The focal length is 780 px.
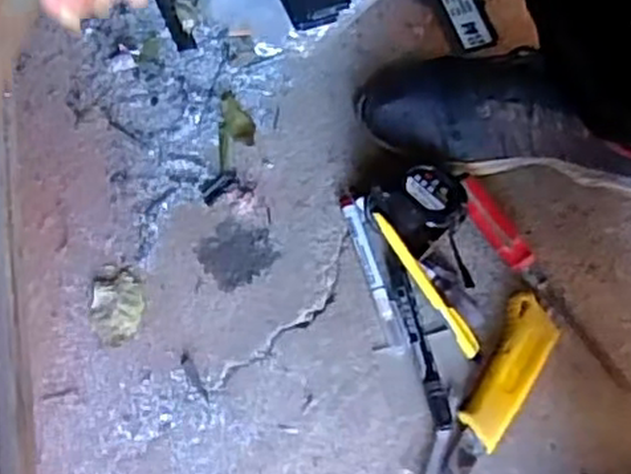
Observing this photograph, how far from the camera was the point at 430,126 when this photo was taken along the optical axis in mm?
682

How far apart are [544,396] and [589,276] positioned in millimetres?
114

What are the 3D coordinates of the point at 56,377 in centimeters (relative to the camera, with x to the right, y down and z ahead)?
(-19.3, 10.4, 57.1)

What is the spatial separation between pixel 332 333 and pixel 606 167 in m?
0.270

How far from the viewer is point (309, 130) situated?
2.287ft

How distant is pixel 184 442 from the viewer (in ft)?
1.886

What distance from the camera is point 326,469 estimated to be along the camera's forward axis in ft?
1.942

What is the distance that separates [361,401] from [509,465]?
0.110 metres

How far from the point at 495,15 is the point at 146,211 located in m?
0.404

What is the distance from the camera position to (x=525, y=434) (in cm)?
62.9

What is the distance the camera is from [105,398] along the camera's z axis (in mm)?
574

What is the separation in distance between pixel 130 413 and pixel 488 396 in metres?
0.264

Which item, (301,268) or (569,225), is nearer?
(301,268)

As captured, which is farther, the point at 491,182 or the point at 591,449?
the point at 491,182

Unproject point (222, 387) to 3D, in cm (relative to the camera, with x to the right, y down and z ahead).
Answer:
(-7.3, 11.0, 59.8)

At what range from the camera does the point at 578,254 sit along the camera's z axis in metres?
0.710

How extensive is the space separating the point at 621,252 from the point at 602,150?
0.098 meters

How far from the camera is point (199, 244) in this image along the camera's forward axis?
638 millimetres

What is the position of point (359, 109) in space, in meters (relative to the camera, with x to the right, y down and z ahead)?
(0.038, -0.117, 0.710)

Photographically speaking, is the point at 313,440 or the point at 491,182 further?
the point at 491,182

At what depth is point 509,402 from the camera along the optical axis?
623 millimetres
